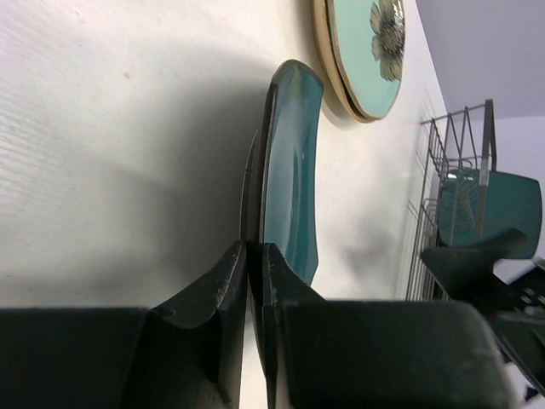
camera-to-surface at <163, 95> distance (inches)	7.0
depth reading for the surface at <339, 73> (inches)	11.3
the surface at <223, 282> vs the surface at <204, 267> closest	surface at <223, 282>
